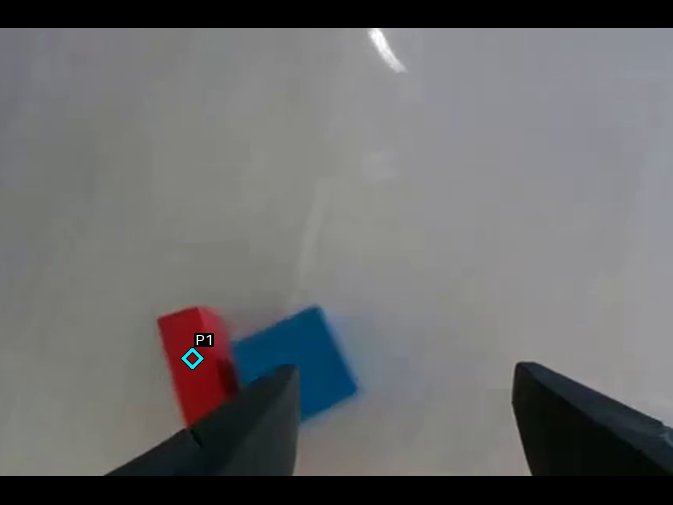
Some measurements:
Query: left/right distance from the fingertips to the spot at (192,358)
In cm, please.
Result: 6.3 left
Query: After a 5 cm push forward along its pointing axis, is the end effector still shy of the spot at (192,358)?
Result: no
